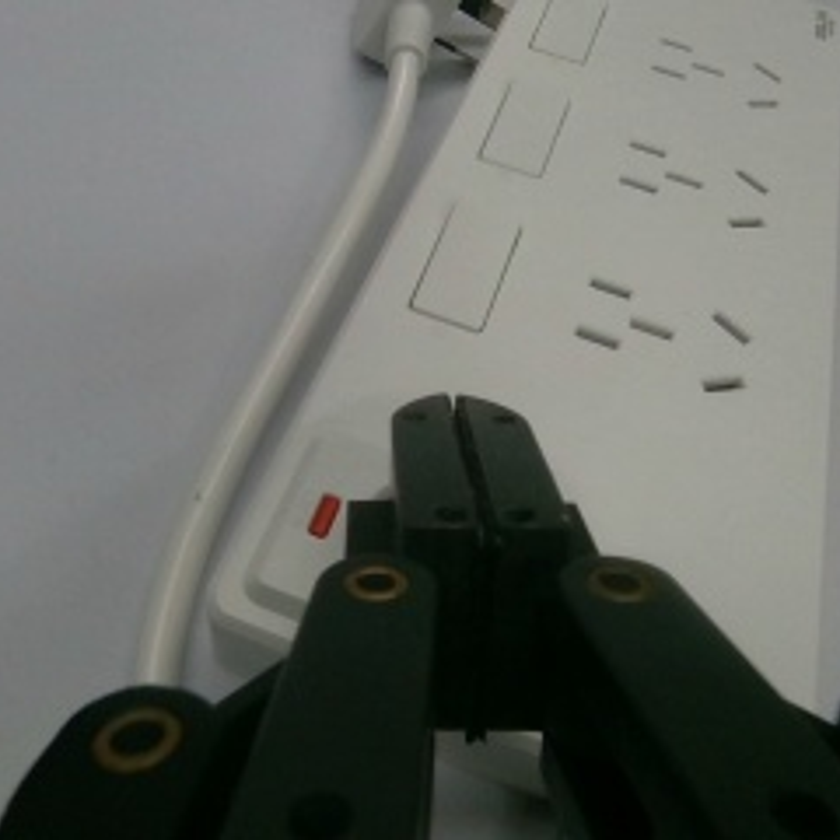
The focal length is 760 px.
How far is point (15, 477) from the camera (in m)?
0.14
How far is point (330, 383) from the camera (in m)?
0.12
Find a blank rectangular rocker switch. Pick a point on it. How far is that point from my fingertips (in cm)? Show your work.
Where the fingertips would meet: pixel (439, 470), depth: about 11.4 cm
Blank rectangular rocker switch: pixel (467, 267), depth: about 14.0 cm
Forward = object depth - fingertip depth = 14.0 - 11.4 = 2.6 cm
Right of the fingertips: about 0.7 cm
Down from the fingertips: about -3.6 cm
Straight-line distance = sqrt(forward^2 + right^2 + down^2) = sqrt(2.6^2 + 0.7^2 + (-3.6)^2) = 4.5 cm
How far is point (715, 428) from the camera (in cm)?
12.8
